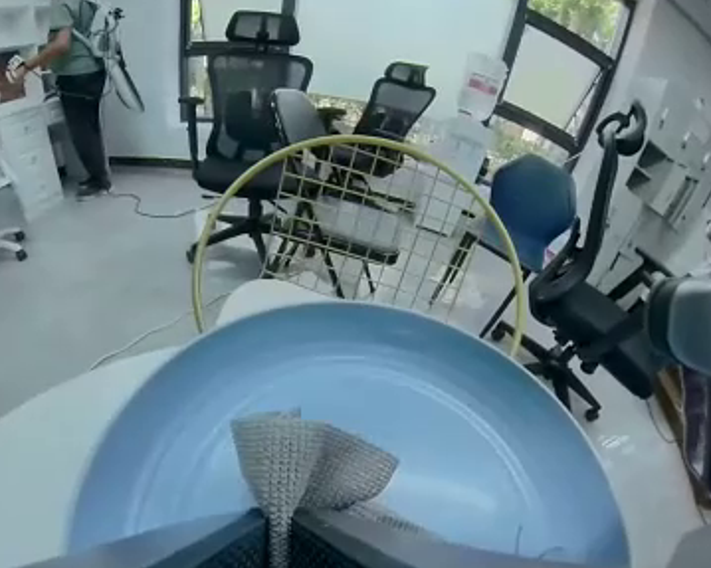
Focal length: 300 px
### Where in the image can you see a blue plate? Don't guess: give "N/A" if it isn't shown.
(490,424)

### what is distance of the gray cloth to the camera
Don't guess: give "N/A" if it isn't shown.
approximately 0.08 metres

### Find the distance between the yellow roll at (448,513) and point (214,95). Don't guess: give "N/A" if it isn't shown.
N/A

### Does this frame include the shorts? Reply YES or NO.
NO

